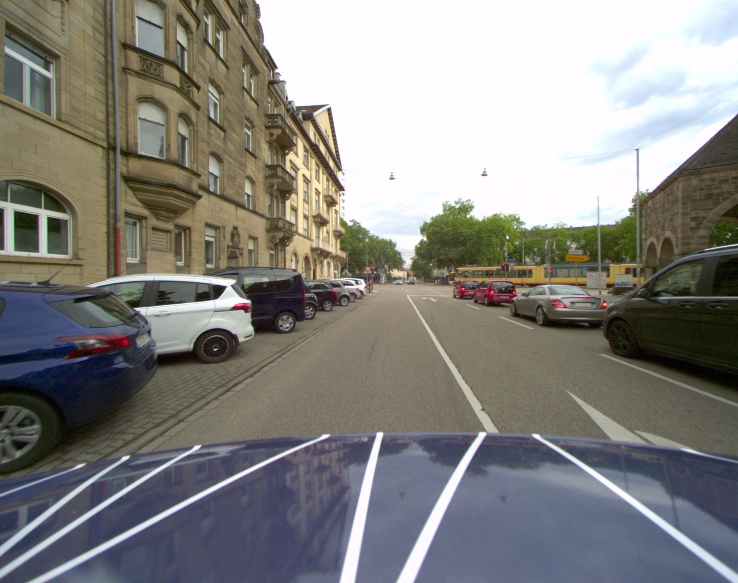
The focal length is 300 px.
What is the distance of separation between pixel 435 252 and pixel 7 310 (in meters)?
71.7

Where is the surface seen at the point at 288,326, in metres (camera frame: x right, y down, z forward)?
(-2.23, 0.96, 8.64)

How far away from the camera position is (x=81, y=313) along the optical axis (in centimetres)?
304

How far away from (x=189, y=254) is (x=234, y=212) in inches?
173

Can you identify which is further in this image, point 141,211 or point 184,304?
point 141,211

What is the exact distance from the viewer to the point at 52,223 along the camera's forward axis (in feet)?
28.4

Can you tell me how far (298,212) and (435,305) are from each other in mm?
16257

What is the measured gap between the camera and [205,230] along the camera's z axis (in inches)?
594

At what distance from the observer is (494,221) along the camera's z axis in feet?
229

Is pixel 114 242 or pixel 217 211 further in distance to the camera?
pixel 217 211

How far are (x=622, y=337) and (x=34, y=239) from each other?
1455cm

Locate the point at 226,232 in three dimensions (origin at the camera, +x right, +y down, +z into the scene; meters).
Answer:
(-7.57, -3.16, 16.39)

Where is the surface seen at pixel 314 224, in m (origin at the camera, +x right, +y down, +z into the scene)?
(-5.84, -7.31, 33.06)

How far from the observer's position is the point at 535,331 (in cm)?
914

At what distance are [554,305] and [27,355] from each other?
10.2 metres

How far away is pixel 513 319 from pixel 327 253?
27.6m

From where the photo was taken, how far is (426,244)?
248 feet

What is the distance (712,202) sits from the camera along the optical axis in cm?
1432

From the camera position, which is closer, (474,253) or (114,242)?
(114,242)

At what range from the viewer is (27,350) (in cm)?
259

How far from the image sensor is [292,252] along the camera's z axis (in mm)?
26102

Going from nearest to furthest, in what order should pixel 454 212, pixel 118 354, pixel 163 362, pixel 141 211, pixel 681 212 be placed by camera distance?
pixel 118 354 < pixel 163 362 < pixel 141 211 < pixel 681 212 < pixel 454 212

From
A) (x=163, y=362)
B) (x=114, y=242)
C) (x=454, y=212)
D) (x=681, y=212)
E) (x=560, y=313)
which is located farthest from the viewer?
(x=454, y=212)
